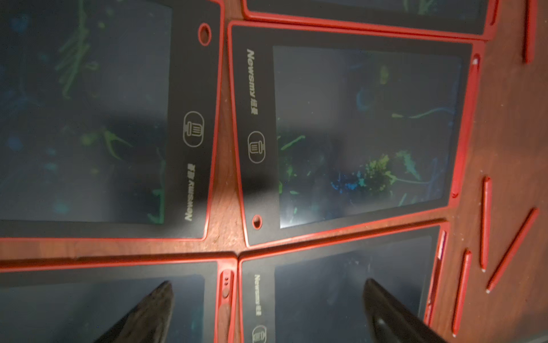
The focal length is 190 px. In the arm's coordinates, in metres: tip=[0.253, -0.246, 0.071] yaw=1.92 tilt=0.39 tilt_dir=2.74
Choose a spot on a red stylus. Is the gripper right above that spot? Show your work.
Red stylus: at (486, 217)
Where the gripper would land: (251, 233)
Gap right in the picture: about 0.261 m
Gap up in the picture: about -0.015 m, ignoring height (the point only appears above the landing spot because of the viewpoint)
Picture right, in the arm's axes = (cos(yaw), sin(yaw)) = (cos(1.92), sin(1.92)) = (-0.342, 0.940)
Picture up, in the arm's axes = (-sin(yaw), cos(yaw)) = (-0.940, -0.342)
Move = gap right * picture right + gap up * picture up = 0.261 * (-0.342, 0.940) + (-0.015) * (-0.940, -0.342) = (-0.075, 0.250) m
Goal = tip + move = (0.253, -0.246) + (-0.075, 0.250) = (0.178, 0.004) m
Distance to move = sqrt((-0.075)^2 + 0.250^2) = 0.261 m
Lined up (within 0.02 m)? 0.261 >= 0.02, so no
